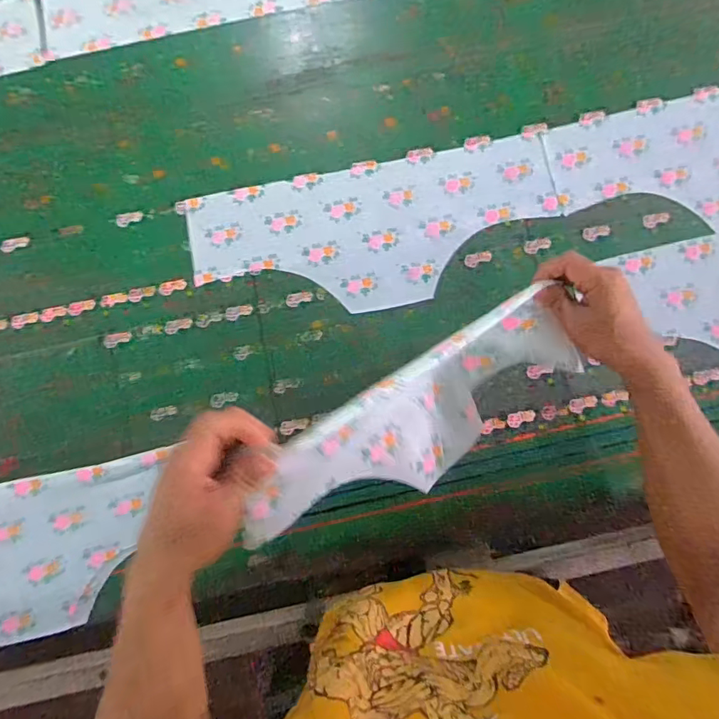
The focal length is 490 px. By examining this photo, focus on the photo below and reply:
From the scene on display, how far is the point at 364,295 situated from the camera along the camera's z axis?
601mm

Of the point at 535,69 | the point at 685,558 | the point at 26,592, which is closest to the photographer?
the point at 685,558

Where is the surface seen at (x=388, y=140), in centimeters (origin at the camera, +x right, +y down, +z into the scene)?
(3.7, -28.1, 62.6)

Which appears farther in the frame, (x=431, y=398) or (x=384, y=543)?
(x=384, y=543)

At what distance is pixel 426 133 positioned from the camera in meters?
0.628

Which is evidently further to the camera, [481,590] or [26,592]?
[26,592]

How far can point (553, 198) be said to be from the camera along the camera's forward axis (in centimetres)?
61.1

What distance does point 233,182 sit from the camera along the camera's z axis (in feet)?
2.058

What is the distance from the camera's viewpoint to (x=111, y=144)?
2.073ft

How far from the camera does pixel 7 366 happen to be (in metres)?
0.605

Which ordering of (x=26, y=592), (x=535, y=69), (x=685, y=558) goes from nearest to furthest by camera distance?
(x=685, y=558) → (x=26, y=592) → (x=535, y=69)

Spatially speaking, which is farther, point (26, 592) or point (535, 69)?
point (535, 69)

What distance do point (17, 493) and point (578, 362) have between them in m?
0.651

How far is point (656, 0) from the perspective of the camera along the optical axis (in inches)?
26.40

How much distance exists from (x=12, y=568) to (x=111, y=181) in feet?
1.599

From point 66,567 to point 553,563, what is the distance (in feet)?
1.868

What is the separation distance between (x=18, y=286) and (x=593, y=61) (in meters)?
0.797

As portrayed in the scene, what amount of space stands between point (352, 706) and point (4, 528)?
501 millimetres

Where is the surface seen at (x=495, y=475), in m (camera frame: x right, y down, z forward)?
(0.162, 0.138, 0.581)

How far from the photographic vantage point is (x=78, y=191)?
2.054 feet

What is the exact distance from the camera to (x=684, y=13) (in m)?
0.664

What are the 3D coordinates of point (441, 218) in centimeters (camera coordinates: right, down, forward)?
(10.4, -17.8, 61.4)

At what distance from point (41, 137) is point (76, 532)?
506 mm
